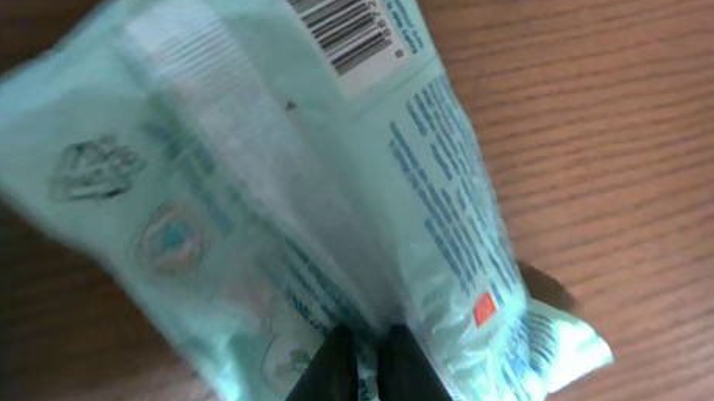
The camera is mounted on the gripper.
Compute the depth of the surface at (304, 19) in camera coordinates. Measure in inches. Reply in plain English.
Along the camera's viewing axis, the surface at (304, 19) is 3.0 inches out.
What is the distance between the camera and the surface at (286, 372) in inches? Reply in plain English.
The distance between the lens and the surface at (286, 372) is 3.5 inches.
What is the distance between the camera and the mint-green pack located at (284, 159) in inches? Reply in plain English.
The range from the camera to the mint-green pack located at (284, 159) is 3.2 inches.
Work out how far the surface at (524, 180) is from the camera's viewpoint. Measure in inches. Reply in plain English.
As far as I can tell, the surface at (524, 180) is 4.5 inches from the camera.
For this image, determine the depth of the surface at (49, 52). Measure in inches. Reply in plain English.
The camera is separated from the surface at (49, 52) by 3.3 inches.
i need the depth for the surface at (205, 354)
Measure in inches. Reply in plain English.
Relative to the camera, the surface at (205, 354) sits at a depth of 3.7 inches.
